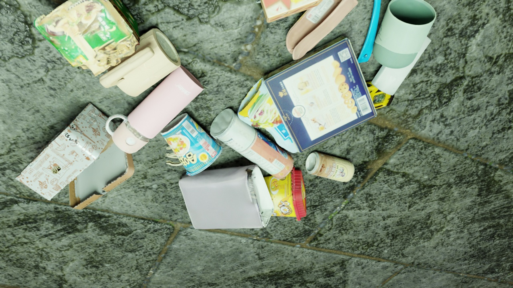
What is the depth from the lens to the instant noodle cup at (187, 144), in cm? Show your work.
Edges: (165, 126), (208, 167)
Actual size parallel to the image plane ≈ 12.7 cm
Size in pixels = √((208 - 165)² + (167 - 126)²) = 59 px
Focal length ≈ 370 px
Distance = focal length · actual size / size in pixels = 370 · 12.7 / 59 = 79.6 cm
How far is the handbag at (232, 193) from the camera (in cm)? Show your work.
Edges: (183, 196), (271, 196)
Actual size parallel to the image plane ≈ 21.3 cm
Size in pixels = 271 - 183 = 88 px
Distance = focal length · actual size / size in pixels = 370 · 21.3 / 88 = 89.6 cm
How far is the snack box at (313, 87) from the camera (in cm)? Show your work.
Edges: (279, 113), (362, 74)
Actual size parallel to the image plane ≈ 18.7 cm
Size in pixels = √((362 - 279)² + (113 - 74)²) = 92 px
Distance = focal length · actual size / size in pixels = 370 · 18.7 / 92 = 75.2 cm
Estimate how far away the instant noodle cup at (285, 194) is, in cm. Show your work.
Edges: (293, 167), (305, 216)
Actual size parallel to the image plane ≈ 13.1 cm
Size in pixels = √((305 - 293)² + (216 - 167)²) = 50 px
Distance = focal length · actual size / size in pixels = 370 · 13.1 / 50 = 96.9 cm
